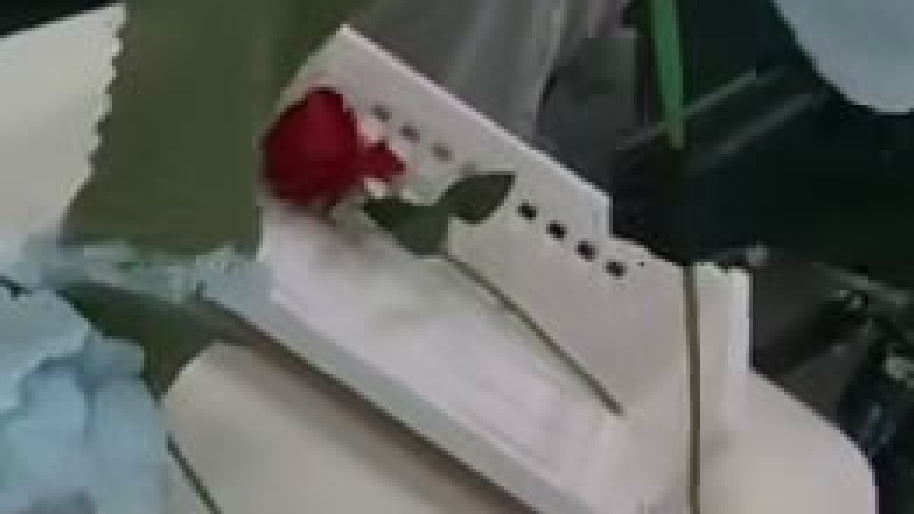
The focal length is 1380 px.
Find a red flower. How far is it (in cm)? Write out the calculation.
Pixel: (320, 145)
Edges: (281, 201), (360, 126)
Size in pixels = √((360 - 281)² + (201 - 126)²) = 109 px
True size ≈ 7.4 cm
Depth = focal length × true size / size in pixels = 1380 × 7.4 / 109 = 93.7 cm
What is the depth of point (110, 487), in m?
0.498
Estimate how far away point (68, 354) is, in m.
0.505
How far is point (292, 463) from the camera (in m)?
0.723
